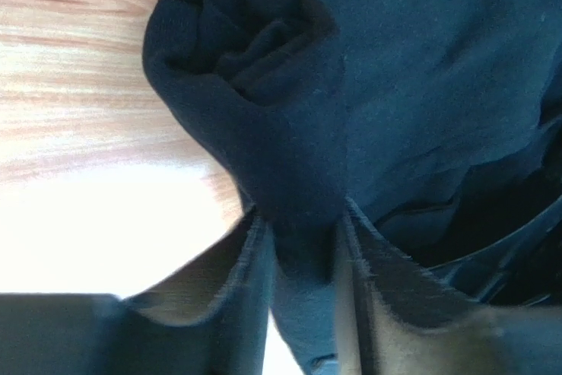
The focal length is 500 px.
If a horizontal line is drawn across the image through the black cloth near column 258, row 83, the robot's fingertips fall below it.
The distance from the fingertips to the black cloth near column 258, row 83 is 4.5 centimetres.
